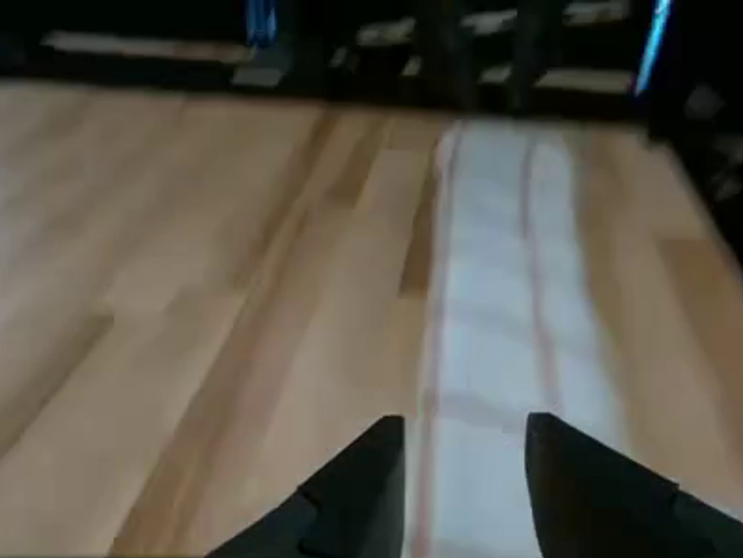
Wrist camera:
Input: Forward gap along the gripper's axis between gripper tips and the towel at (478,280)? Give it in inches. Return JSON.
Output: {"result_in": 12.3}
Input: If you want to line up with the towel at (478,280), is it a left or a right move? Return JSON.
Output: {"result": "right"}
